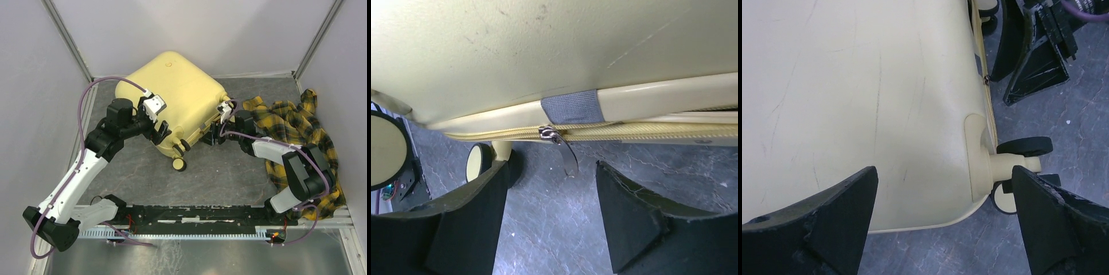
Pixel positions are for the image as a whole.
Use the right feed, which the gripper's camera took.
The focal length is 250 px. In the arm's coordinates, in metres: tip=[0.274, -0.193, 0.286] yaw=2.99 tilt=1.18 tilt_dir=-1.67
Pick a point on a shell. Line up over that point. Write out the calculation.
Shell: at (867, 95)
Where the gripper would land: (952, 181)
Offset right in the image ≈ -0.073 m
Offset up in the image ≈ 0.077 m
Image right, in the arm's axes = (cos(yaw), sin(yaw)) = (cos(2.99), sin(2.99)) = (-0.989, 0.151)
Image up, in the arm's axes = (-sin(yaw), cos(yaw)) = (-0.151, -0.989)
Move = offset right × image right + offset up × image up = -0.073 × (-0.989, 0.151) + 0.077 × (-0.151, -0.989) = (0.061, -0.087) m
Target = tip + move = (0.274, -0.193) + (0.061, -0.087) = (0.335, -0.280) m
Distance to move = √(0.061² + (-0.087)²) = 0.106 m
Lined up before the move (within 0.02 m)? 0.106 ≥ 0.02, so no
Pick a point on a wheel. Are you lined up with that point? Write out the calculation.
Wheel: at (1024, 146)
Where the gripper would land: (952, 181)
Offset right in the image ≈ 0.066 m
Offset up in the image ≈ 0.033 m
Image right, in the arm's axes = (cos(yaw), sin(yaw)) = (cos(2.99), sin(2.99)) = (-0.989, 0.151)
Image up, in the arm's axes = (-sin(yaw), cos(yaw)) = (-0.151, -0.989)
Move = offset right × image right + offset up × image up = 0.066 × (-0.989, 0.151) + 0.033 × (-0.151, -0.989) = (-0.070, -0.023) m
Target = tip + move = (0.274, -0.193) + (-0.070, -0.023) = (0.204, -0.216) m
Distance to move = √((-0.070)² + (-0.023)²) = 0.074 m
Lined up (within 0.02 m)? 0.074 ≥ 0.02, so no
